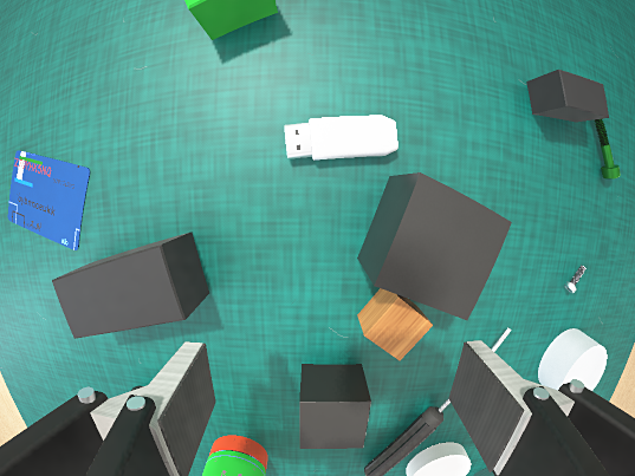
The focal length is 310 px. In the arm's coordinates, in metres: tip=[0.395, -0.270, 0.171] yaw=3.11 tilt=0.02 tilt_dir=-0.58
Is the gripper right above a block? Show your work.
Block: at (393, 323)
Where the gripper would land: (327, 296)
Gap right in the picture ≈ 0.031 m
Gap up in the picture ≈ -0.004 m
Picture right, in the arm's axes = (cos(yaw), sin(yaw)) = (cos(3.11), sin(3.11)) = (-1.000, 0.032)
Picture up, in the arm's axes = (-sin(yaw), cos(yaw)) = (-0.032, -1.000)
Move = gap right × picture right + gap up × picture up = 0.031 × (-1.000, 0.032) + (-0.004) × (-0.032, -1.000) = (-0.031, 0.005) m
Goal = tip + move = (0.395, -0.270) + (-0.031, 0.005) = (0.364, -0.265) m
Distance to move = √((-0.031)² + 0.005²) = 0.031 m
Lined up (within 0.02 m)? 0.031 ≥ 0.02, so no
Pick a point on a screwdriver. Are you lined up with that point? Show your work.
Screwdriver: at (412, 436)
Where the gripper would land: (327, 296)
Gap right in the picture ≈ 0.061 m
Gap up in the picture ≈ -0.096 m
Picture right, in the arm's axes = (cos(yaw), sin(yaw)) = (cos(3.11), sin(3.11)) = (-1.000, 0.032)
Picture up, in the arm's axes = (-sin(yaw), cos(yaw)) = (-0.032, -1.000)
Move = gap right × picture right + gap up × picture up = 0.061 × (-1.000, 0.032) + (-0.096) × (-0.032, -1.000) = (-0.058, 0.098) m
Goal = tip + move = (0.395, -0.270) + (-0.058, 0.098) = (0.337, -0.172) m
Distance to move = √((-0.058)² + 0.098²) = 0.114 m
Lined up (within 0.02 m)? 0.114 ≥ 0.02, so no
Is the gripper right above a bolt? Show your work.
Bolt: at (574, 280)
Where the gripper would land: (327, 296)
Gap right in the picture ≈ 0.171 m
Gap up in the picture ≈ 0.013 m
Picture right, in the arm's axes = (cos(yaw), sin(yaw)) = (cos(3.11), sin(3.11)) = (-1.000, 0.032)
Picture up, in the arm's axes = (-sin(yaw), cos(yaw)) = (-0.032, -1.000)
Move = gap right × picture right + gap up × picture up = 0.171 × (-1.000, 0.032) + 0.013 × (-0.032, -1.000) = (-0.171, -0.008) m
Goal = tip + move = (0.395, -0.270) + (-0.171, -0.008) = (0.224, -0.278) m
Distance to move = √((-0.171)² + (-0.008)²) = 0.171 m
Lined up (within 0.02 m)? 0.171 ≥ 0.02, so no
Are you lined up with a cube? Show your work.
Cube: at (432, 243)
Where the gripper would land: (327, 296)
Gap right in the picture ≈ 0.037 m
Gap up in the picture ≈ 0.038 m
Picture right, in the arm's axes = (cos(yaw), sin(yaw)) = (cos(3.11), sin(3.11)) = (-1.000, 0.032)
Picture up, in the arm's axes = (-sin(yaw), cos(yaw)) = (-0.032, -1.000)
Move = gap right × picture right + gap up × picture up = 0.037 × (-1.000, 0.032) + 0.038 × (-0.032, -1.000) = (-0.038, -0.037) m
Goal = tip + move = (0.395, -0.270) + (-0.038, -0.037) = (0.357, -0.307) m
Distance to move = √((-0.038)² + (-0.037)²) = 0.053 m
Lined up (within 0.02 m)? 0.053 ≥ 0.02, so no
